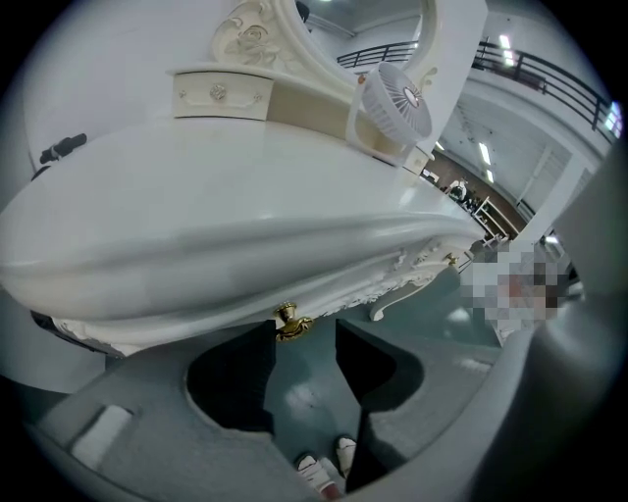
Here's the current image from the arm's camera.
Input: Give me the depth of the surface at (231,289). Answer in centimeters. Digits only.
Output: 3.4
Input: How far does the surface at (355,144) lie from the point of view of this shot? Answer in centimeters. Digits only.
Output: 20.4
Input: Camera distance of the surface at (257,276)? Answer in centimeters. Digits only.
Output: 3.6
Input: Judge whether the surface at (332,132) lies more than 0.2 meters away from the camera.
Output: Yep
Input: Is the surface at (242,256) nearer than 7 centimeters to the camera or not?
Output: Yep
